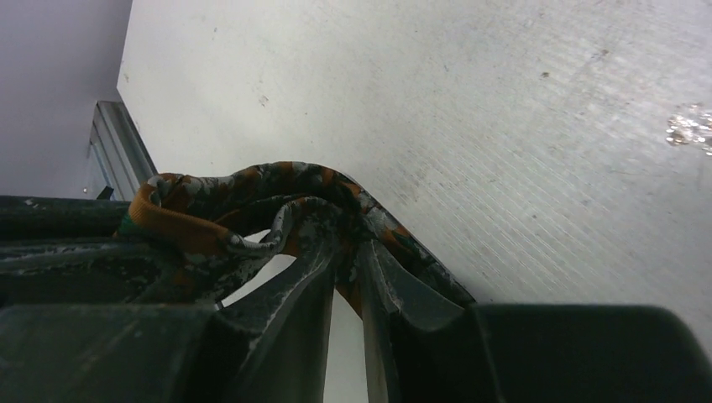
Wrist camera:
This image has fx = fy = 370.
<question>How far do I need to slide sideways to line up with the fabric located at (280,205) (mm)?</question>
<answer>left: 25 millimeters</answer>
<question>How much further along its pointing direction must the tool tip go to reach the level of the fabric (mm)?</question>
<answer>8 millimeters</answer>
